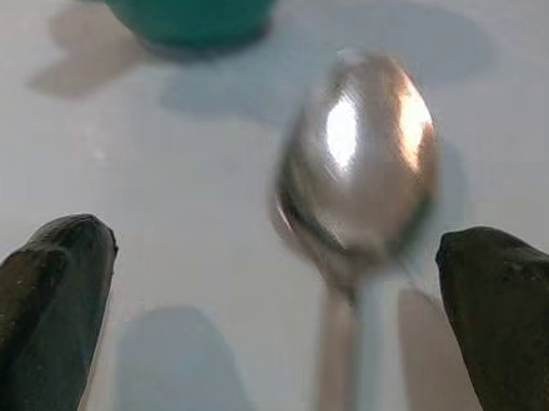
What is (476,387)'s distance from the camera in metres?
0.092

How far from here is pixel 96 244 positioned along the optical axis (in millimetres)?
94

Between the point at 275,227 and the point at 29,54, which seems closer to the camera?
the point at 275,227

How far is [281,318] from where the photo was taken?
4.37 inches

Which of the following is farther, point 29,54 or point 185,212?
point 29,54

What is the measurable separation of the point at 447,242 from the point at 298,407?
44 millimetres

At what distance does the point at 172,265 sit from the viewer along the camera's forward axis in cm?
11.9

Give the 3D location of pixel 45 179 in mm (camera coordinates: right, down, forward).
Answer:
(-67, -8, 141)

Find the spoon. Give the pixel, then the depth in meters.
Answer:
(356, 161), 0.126 meters

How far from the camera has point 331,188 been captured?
0.124 meters

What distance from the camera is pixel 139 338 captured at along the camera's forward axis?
107 millimetres

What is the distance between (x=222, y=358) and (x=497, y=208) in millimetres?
77

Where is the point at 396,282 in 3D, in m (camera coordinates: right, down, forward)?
(0.027, 0.017, 0.116)

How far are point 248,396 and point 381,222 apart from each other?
0.050 metres

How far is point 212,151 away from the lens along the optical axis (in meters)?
0.149

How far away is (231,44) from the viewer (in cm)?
19.7

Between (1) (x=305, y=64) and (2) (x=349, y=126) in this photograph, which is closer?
(2) (x=349, y=126)

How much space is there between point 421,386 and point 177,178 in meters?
0.081
